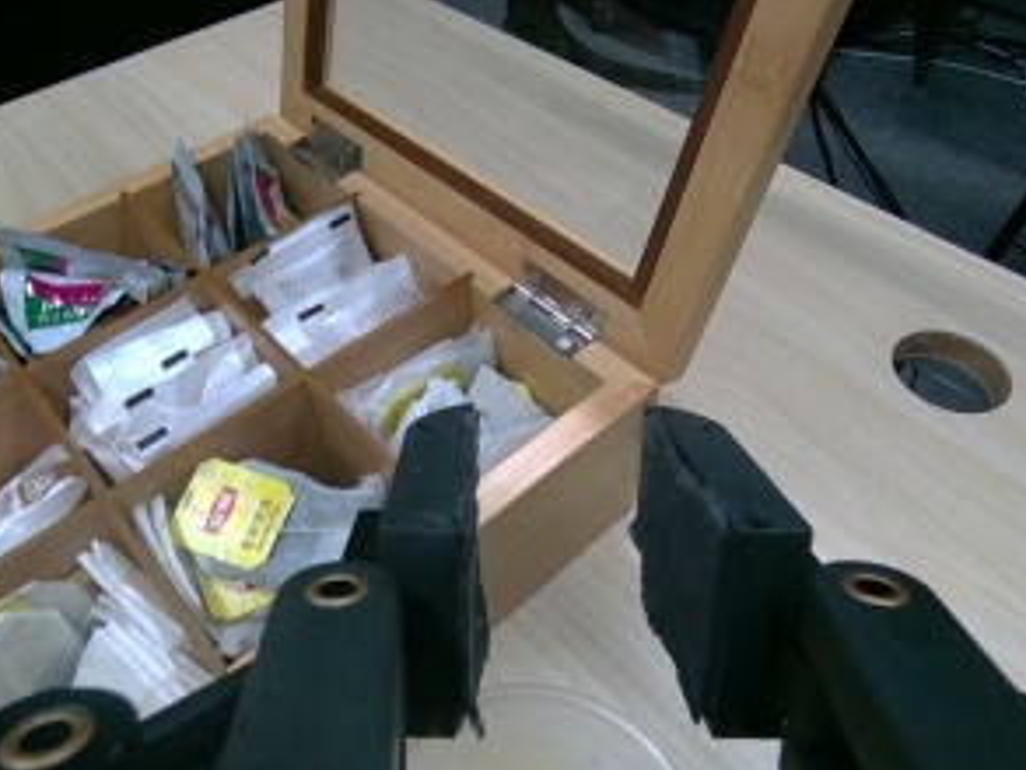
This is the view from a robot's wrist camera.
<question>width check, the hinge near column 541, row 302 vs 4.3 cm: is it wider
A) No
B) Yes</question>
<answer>A) No</answer>
